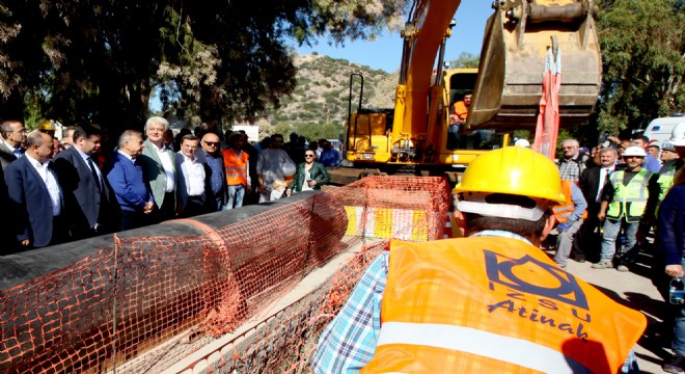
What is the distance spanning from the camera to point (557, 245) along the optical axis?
6387mm

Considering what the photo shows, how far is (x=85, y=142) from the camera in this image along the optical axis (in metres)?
4.71

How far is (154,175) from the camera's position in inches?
198

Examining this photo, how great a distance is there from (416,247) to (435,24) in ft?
19.7

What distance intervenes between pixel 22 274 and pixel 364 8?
10.2 metres

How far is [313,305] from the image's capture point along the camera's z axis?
4.15 metres

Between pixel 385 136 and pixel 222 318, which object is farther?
pixel 385 136

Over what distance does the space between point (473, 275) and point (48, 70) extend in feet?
31.0

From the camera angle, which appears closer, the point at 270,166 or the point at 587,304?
the point at 587,304

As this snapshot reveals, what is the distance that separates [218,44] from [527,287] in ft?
32.7

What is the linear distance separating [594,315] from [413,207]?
20.0 ft

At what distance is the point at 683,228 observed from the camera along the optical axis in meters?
3.51

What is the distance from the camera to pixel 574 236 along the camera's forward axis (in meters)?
7.20

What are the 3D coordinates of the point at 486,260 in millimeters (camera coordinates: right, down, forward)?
(440, 224, 1385)

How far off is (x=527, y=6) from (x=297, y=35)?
8.80m

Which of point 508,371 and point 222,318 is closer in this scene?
point 508,371

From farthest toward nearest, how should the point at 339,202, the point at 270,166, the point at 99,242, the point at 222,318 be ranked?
the point at 270,166 → the point at 339,202 → the point at 222,318 → the point at 99,242

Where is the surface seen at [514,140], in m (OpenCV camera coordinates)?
(4.18, -1.12, 11.01)

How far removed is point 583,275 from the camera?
255 inches

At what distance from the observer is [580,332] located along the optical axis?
48.7 inches

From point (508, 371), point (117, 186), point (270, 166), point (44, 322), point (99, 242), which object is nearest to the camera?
point (508, 371)

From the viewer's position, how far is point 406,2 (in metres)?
12.8

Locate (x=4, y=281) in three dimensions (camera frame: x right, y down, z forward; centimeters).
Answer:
(-188, 52, 252)
